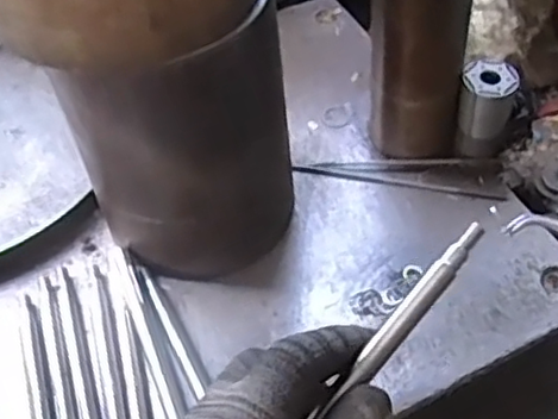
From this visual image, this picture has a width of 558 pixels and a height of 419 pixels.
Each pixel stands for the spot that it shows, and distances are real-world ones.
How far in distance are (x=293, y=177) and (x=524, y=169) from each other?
0.750 ft

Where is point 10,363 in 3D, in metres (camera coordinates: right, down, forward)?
(-0.163, 0.094, 0.480)

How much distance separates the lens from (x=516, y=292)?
0.488 metres

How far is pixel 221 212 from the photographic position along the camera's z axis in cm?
47.4

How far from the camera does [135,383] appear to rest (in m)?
0.462

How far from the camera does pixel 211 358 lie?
0.470 meters

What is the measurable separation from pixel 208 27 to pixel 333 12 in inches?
13.05

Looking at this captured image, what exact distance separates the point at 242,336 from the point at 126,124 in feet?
0.513

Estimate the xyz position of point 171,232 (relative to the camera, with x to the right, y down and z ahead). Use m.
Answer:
(-0.065, 0.014, 0.473)

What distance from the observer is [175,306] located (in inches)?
19.65

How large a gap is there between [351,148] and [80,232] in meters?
0.205

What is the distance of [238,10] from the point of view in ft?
1.265

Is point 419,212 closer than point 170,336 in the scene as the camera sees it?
No

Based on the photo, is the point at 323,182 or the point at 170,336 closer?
the point at 170,336

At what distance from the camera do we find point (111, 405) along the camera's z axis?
0.454m

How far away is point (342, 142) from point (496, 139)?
4.56 inches

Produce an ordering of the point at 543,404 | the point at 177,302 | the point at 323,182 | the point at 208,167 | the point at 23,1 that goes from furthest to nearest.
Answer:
the point at 543,404
the point at 323,182
the point at 177,302
the point at 208,167
the point at 23,1

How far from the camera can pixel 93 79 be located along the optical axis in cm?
37.7

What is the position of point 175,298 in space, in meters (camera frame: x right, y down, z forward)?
(-0.067, 0.057, 0.504)

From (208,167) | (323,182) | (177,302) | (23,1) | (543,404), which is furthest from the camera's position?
(543,404)

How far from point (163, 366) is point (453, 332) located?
0.585ft

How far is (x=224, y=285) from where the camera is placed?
0.511 m
